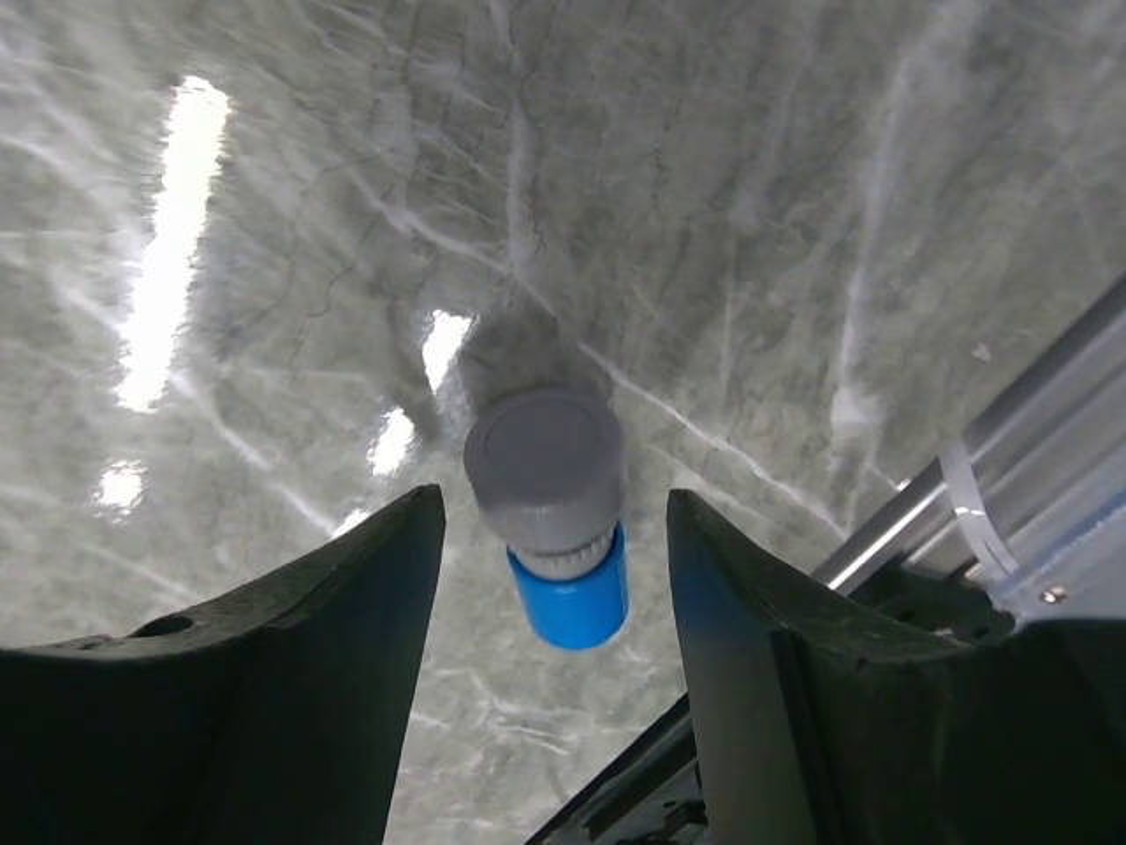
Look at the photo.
The estimated width of the grey round cap is three centimetres.
